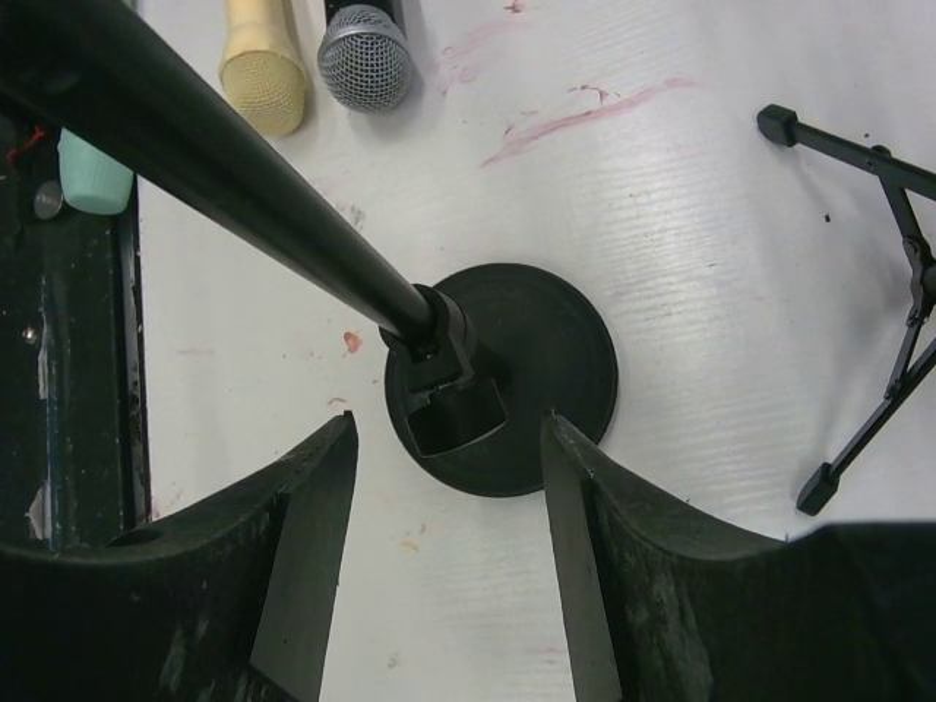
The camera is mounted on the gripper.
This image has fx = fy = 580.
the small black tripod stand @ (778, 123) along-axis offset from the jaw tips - 159 millimetres
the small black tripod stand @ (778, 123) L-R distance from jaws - 143 millimetres to the right
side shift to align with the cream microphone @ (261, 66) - 111 millimetres to the left
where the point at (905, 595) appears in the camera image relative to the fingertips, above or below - below
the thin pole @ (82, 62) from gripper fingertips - 114 millimetres
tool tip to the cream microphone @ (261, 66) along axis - 252 millimetres
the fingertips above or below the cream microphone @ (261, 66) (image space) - below
